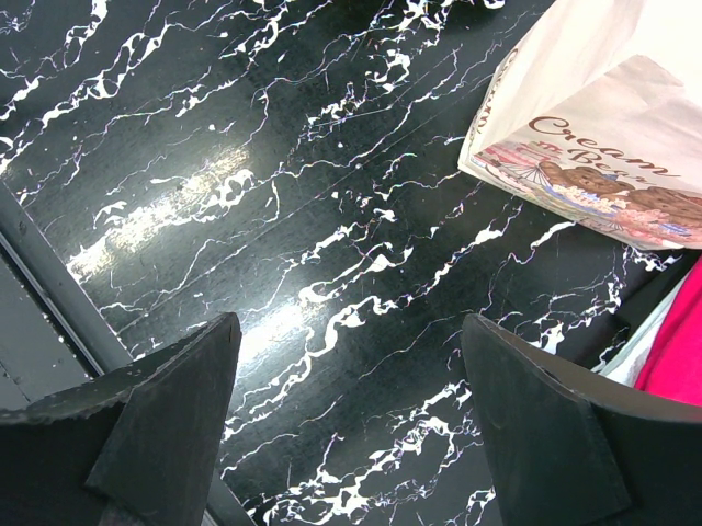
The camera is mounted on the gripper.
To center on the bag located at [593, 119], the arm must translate right.
